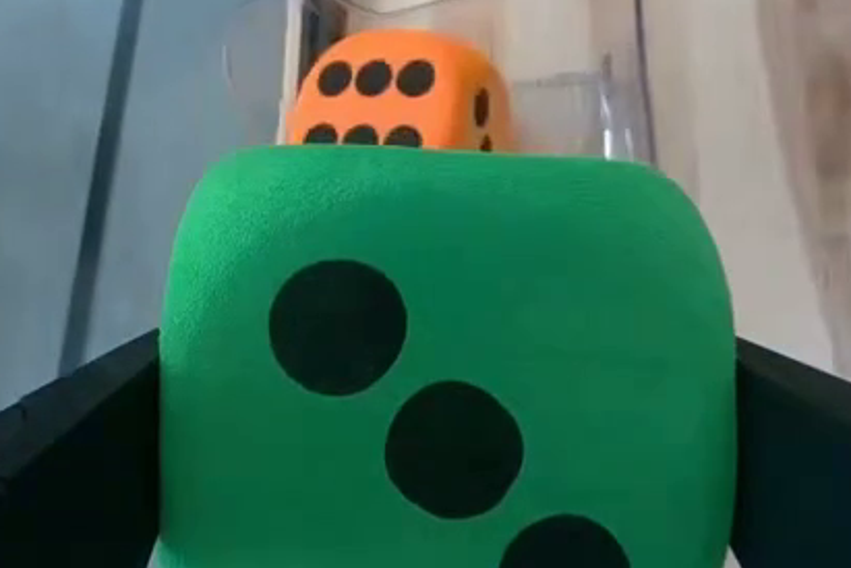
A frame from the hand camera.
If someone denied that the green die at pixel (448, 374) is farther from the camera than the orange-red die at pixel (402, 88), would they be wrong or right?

right

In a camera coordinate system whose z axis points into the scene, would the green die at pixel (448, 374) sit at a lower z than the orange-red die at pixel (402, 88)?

yes

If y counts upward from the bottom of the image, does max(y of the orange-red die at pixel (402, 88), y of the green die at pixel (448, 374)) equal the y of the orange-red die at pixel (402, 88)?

yes

